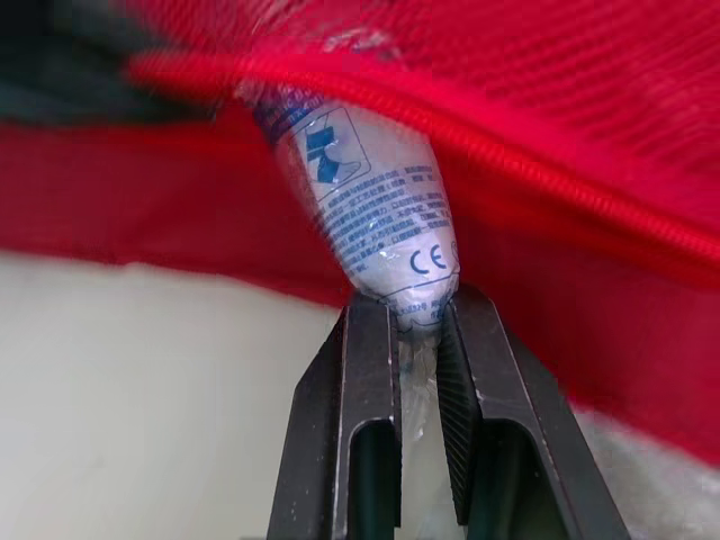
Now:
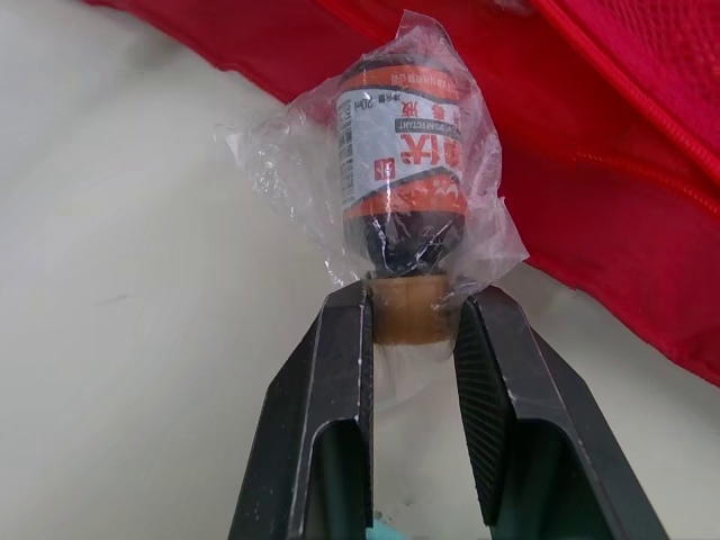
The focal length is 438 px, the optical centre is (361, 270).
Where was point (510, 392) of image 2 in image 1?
on the gripper
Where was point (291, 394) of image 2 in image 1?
on the gripper
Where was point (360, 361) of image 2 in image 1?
on the gripper
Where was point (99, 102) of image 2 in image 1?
[64, 316]
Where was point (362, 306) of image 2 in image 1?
on the gripper
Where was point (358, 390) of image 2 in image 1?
on the gripper
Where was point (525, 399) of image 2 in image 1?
on the gripper
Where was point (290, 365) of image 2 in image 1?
on the gripper
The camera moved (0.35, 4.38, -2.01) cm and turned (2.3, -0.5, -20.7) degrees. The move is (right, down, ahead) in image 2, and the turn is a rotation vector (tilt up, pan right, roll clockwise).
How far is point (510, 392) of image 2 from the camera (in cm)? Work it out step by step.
In image 1: it moves with the camera, so can't triangulate
Depth: about 6.1 cm
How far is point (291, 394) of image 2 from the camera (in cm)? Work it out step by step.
In image 1: it moves with the camera, so can't triangulate
Depth: about 6.3 cm
